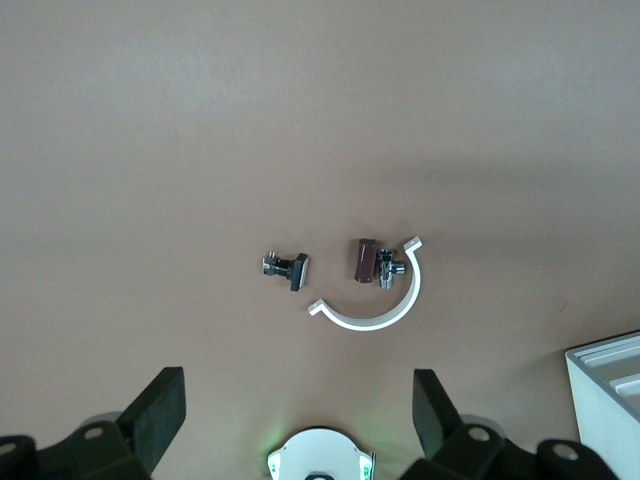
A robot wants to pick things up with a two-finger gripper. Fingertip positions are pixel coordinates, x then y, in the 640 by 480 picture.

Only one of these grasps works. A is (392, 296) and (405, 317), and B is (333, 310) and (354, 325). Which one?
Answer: A

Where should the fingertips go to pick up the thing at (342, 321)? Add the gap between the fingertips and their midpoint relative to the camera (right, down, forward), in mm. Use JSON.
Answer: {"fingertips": [[382, 303], [393, 326]], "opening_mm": 46, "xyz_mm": [102, 112, 611]}

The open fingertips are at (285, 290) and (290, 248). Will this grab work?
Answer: Yes

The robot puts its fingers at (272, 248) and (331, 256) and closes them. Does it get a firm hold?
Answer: No

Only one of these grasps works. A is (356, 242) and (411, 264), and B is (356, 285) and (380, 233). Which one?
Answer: B

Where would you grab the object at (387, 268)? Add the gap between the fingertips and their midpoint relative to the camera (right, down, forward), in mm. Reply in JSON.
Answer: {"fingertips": [[367, 235], [376, 289]], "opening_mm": 89, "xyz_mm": [73, 28, 582]}

